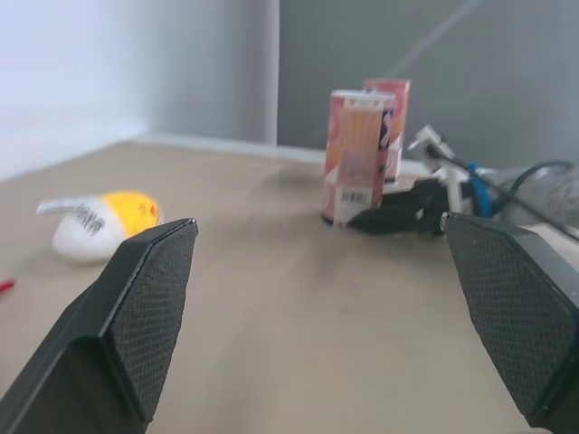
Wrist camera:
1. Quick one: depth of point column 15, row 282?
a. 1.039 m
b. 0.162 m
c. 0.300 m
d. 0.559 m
c.
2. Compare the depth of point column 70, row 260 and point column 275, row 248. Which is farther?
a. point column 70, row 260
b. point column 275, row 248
b.
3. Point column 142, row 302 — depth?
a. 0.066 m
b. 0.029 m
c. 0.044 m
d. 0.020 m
a.
